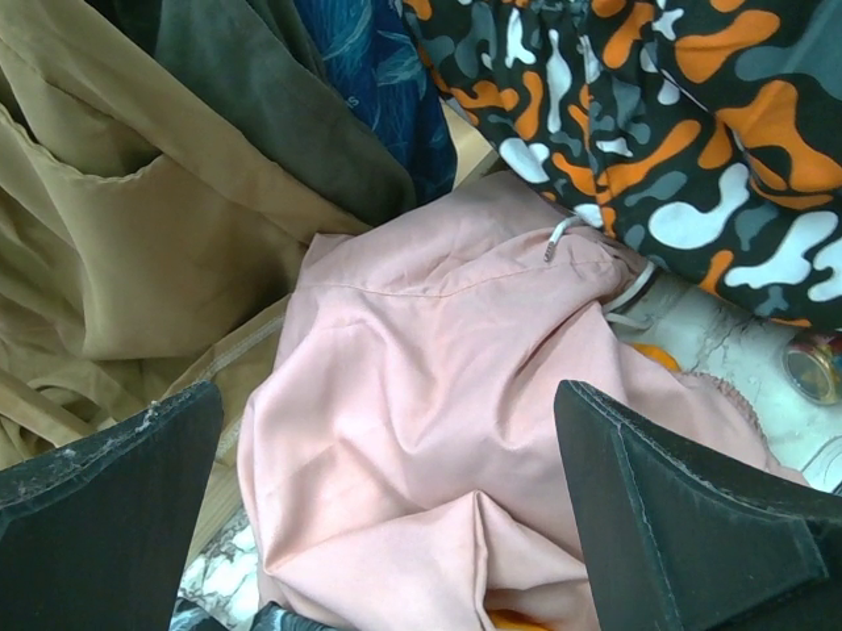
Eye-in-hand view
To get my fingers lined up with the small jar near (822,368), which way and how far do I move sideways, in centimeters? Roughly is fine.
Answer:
24 centimeters right
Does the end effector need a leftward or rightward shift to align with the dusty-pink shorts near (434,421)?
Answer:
right
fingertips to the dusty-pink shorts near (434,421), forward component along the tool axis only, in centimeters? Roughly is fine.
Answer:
about 7 centimeters
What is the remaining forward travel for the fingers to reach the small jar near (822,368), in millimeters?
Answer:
about 106 millimeters
